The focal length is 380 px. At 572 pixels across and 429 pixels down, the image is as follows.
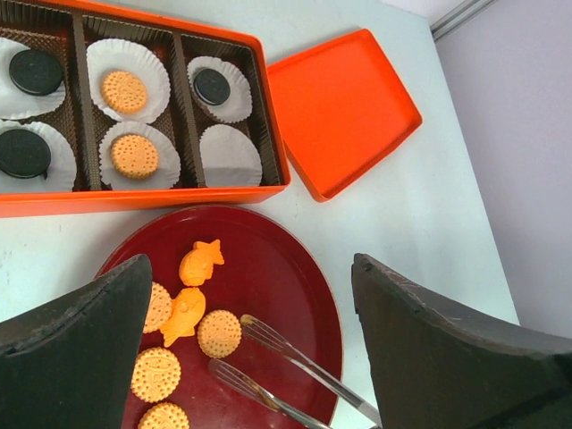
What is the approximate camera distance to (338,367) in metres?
0.462

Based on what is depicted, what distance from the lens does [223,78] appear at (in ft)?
1.573

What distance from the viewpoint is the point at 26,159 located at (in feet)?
1.079

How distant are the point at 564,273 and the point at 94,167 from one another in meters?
0.819

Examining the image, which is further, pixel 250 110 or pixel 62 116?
pixel 250 110

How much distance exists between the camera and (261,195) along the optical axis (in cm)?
43.6

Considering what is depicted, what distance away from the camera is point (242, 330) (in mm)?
422

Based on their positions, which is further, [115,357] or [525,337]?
[115,357]

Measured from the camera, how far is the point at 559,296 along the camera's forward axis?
0.760m

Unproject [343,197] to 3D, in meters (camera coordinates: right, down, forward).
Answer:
(0.083, -0.026, 0.574)

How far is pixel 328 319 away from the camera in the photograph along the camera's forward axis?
482 millimetres

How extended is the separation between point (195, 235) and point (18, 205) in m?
0.172

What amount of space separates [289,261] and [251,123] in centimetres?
18.0

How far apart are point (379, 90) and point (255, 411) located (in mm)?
554

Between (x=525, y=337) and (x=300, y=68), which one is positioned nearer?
(x=525, y=337)

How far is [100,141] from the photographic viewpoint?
37.8cm

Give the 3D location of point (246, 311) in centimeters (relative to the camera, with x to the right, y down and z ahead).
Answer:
(-4.6, 11.0, 43.1)
